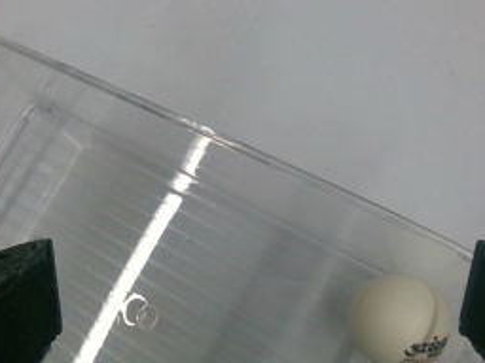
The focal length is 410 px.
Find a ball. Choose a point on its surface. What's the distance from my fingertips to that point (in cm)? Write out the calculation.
Where the fingertips would meet: pixel (258, 254), depth ≈ 11.4 cm
Ball: pixel (400, 320), depth ≈ 15.9 cm
Ahead = object depth − fingertip depth = 15.9 − 11.4 = 4.5 cm
Right of the fingertips ≈ 5.9 cm
Down from the fingertips ≈ 2.9 cm
Distance = √(ahead² + right² + down²) = √(4.5² + 5.9² + 2.9²) = 8.0 cm
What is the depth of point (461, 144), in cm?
21.2
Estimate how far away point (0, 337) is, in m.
0.067
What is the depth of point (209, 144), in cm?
23.2
